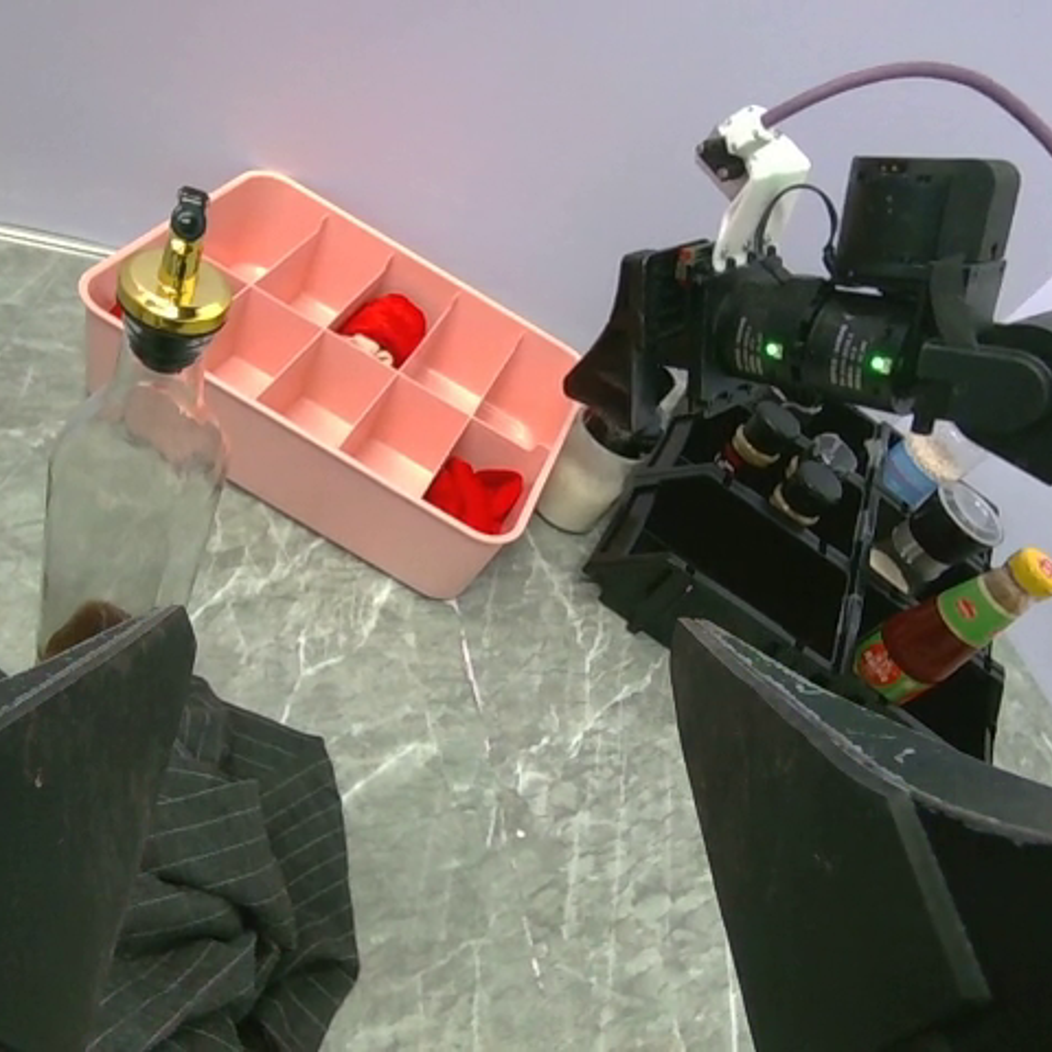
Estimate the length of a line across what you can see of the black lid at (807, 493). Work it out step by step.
True size ≈ 4.5 cm
Endpoints: (791, 510), (831, 470)
Apparent size = √((831 - 791)² + (510 - 470)²) = 57 px
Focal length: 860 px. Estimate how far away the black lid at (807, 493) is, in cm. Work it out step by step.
Distance from the camera = focal length × true size / apparent size = 860 × 4.5 / 57 = 67.9 cm
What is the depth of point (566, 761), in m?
0.537
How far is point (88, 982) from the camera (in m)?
0.111
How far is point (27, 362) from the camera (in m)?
0.561
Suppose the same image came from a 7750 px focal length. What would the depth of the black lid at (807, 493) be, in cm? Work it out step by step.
Distance from the camera = focal length × true size / apparent size = 7750 × 4.5 / 57 = 611.8 cm
